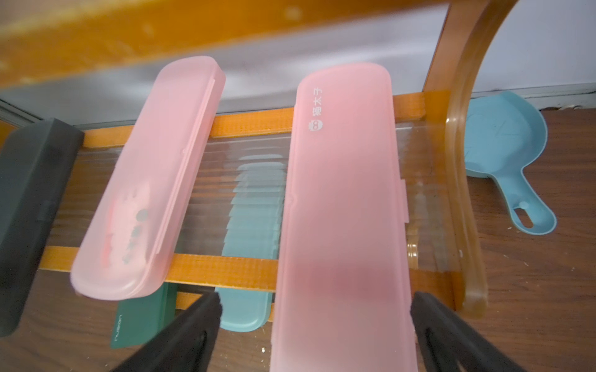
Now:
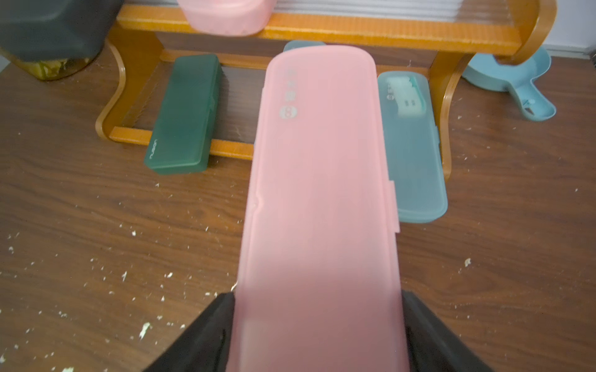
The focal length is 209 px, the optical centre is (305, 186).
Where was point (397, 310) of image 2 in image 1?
moved
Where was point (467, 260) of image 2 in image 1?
out of view
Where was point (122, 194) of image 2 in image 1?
[106, 354]
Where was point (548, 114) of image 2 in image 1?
[548, 225]
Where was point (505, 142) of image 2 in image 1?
[499, 251]
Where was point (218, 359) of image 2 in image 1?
on the gripper
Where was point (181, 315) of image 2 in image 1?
out of view
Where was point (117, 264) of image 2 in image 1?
out of view
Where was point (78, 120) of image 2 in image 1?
hidden
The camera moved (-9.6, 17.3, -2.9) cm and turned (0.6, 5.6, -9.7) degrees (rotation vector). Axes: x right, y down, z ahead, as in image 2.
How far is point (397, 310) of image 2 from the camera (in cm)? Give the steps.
In image 1: it moved, so can't triangulate
Depth ≈ 8.4 cm
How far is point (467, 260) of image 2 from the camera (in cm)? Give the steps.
In image 1: out of view, so can't triangulate
Depth ≈ 24.5 cm
